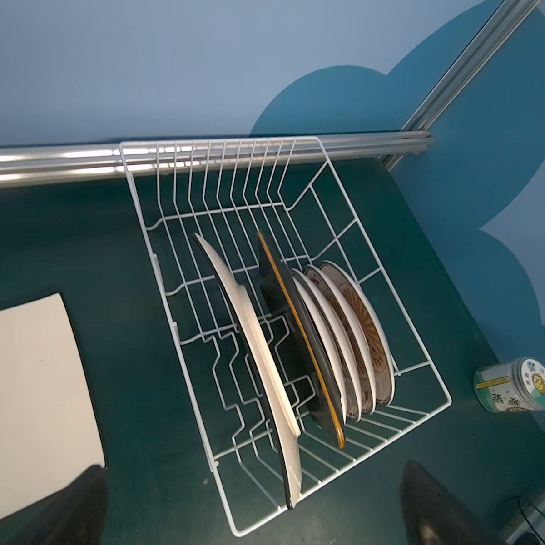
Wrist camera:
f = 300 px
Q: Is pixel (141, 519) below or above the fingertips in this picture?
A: below
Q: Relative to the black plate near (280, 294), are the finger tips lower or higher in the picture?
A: lower
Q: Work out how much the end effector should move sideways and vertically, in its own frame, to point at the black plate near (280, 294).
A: 3.0 centimeters to the right, 3.2 centimeters down
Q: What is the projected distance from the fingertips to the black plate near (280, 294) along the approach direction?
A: 19.4 centimeters
